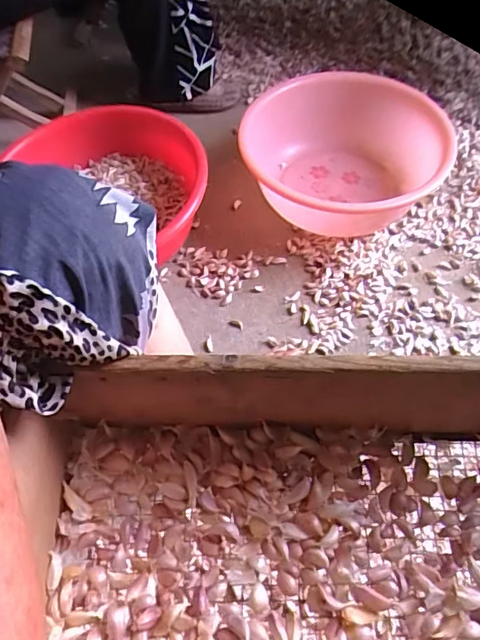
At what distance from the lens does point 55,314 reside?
0.263 m

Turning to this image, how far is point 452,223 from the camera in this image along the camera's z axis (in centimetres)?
90.5

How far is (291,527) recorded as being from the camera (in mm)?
342

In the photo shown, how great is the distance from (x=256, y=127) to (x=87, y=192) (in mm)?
709

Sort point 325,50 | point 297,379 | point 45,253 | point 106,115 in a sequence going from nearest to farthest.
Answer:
1. point 45,253
2. point 297,379
3. point 106,115
4. point 325,50

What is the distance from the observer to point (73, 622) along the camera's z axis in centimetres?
32.1

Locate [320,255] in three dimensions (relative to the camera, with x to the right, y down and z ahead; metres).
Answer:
(0.140, -0.112, 0.870)

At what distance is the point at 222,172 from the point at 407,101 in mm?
369

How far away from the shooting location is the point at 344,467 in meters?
0.356

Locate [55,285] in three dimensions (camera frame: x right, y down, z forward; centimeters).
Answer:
(-9.9, -1.8, 26.6)

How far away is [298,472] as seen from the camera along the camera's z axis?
34.9cm

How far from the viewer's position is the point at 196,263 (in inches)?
35.02

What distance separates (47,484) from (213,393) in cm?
13.0

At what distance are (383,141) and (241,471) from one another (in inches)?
31.26

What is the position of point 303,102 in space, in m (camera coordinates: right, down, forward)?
(0.119, -0.407, 0.933)

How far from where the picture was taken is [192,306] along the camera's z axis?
0.852 m

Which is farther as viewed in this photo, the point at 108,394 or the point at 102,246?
the point at 108,394

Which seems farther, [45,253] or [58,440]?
[58,440]

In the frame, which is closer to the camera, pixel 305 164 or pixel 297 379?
pixel 297 379

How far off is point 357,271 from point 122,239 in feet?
1.970

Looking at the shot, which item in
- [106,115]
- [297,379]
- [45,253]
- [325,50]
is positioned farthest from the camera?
[325,50]

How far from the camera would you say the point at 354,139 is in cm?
96.2

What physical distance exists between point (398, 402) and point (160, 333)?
17.7 cm
